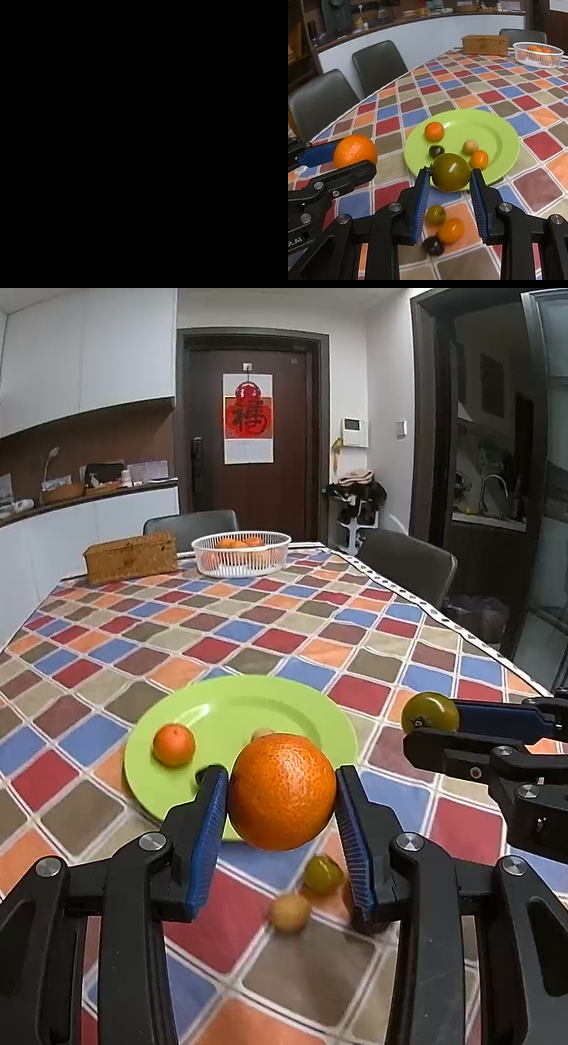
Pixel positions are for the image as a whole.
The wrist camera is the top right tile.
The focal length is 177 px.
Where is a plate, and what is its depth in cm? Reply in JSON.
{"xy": [487, 129], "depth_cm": 37.0}
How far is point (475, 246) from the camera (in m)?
0.189
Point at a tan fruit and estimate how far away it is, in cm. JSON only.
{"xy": [470, 146], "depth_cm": 30.9}
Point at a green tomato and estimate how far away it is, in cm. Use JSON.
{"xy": [451, 172], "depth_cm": 10.8}
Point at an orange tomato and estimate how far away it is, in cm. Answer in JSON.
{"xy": [451, 230], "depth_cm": 18.9}
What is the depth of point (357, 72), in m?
0.969
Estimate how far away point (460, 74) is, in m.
0.677
